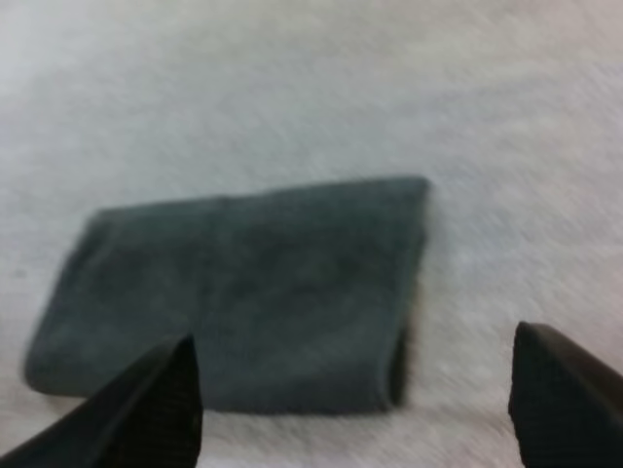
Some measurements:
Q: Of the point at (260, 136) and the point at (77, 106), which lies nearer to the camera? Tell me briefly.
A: The closer one is the point at (260, 136).
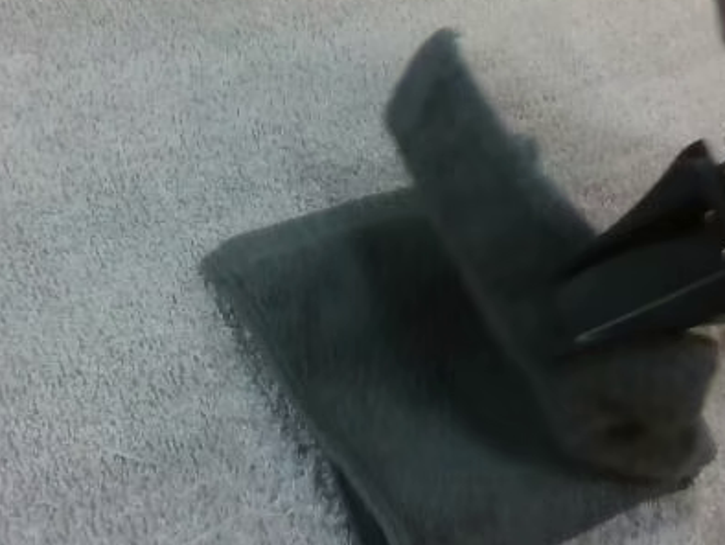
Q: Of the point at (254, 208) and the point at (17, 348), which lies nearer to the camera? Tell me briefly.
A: The closer one is the point at (17, 348).
